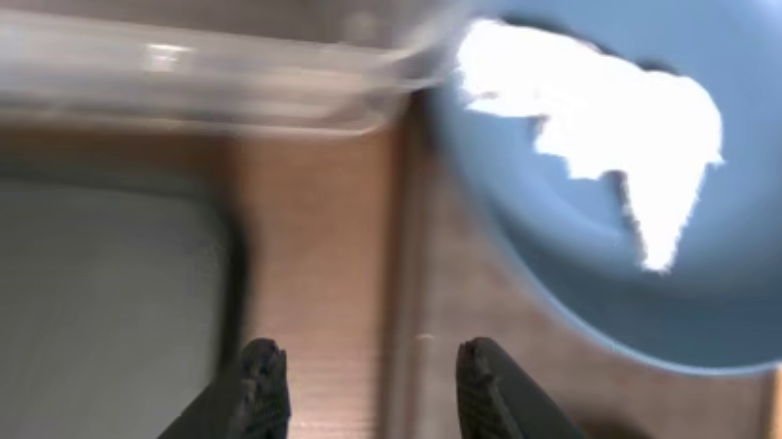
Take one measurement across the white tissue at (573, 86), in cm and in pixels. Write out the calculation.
Actual span ≈ 10.4 cm
Endpoints: (504, 23), (697, 199)
Span in the image = sqrt((697 - 504)^2 + (199 - 23)^2) = 261 px
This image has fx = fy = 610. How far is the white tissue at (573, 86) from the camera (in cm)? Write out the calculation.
Depth = focal length * actual span / span in the image = 610 * 10.4 / 261 = 24.3 cm
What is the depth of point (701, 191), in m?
0.251
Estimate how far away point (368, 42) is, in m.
0.232
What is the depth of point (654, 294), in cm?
23.1
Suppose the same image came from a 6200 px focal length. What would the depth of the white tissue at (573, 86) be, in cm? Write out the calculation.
Depth = focal length * actual span / span in the image = 6200 * 10.4 / 261 = 247.0 cm
